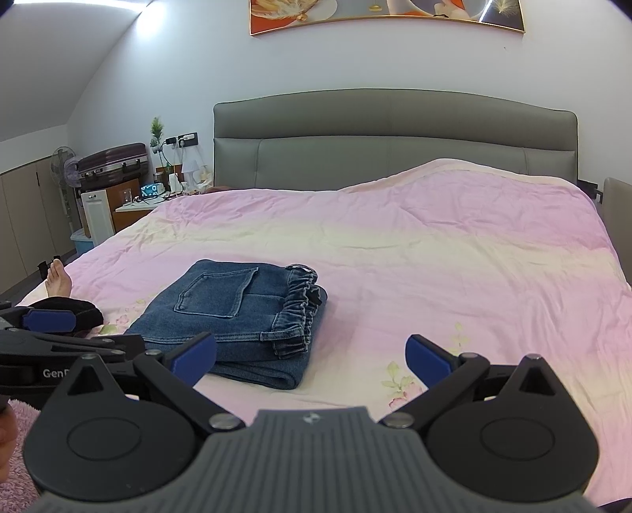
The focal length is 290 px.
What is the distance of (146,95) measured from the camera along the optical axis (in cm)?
153.2

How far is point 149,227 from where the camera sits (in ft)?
2.92

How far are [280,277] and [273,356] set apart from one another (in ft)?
0.51

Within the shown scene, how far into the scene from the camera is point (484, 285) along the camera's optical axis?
519 mm

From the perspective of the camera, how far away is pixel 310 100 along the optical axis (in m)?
1.25

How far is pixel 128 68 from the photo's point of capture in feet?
4.80

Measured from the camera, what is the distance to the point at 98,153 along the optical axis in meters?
1.43

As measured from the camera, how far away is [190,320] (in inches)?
16.90

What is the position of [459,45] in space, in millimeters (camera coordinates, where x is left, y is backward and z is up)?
(-674, -982, 1035)

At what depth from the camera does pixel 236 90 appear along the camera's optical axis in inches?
55.25

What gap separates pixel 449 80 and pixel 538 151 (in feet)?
1.73

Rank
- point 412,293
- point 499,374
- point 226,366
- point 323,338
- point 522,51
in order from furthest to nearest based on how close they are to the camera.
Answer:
point 522,51 > point 412,293 > point 323,338 > point 226,366 > point 499,374

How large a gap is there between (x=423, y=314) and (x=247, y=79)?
1.53 meters

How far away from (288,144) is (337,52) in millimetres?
550

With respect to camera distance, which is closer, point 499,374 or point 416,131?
point 499,374

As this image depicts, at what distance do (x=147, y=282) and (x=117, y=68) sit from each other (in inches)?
82.30

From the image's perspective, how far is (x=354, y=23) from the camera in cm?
108.6

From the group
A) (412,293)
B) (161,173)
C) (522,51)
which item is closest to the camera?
(412,293)

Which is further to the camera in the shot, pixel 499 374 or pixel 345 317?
pixel 345 317

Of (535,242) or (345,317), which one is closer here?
(345,317)

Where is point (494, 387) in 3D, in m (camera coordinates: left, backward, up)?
(-0.057, -0.076, -0.039)

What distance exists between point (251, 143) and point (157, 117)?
848mm

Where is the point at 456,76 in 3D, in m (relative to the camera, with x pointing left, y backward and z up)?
(-0.652, -1.062, 0.880)
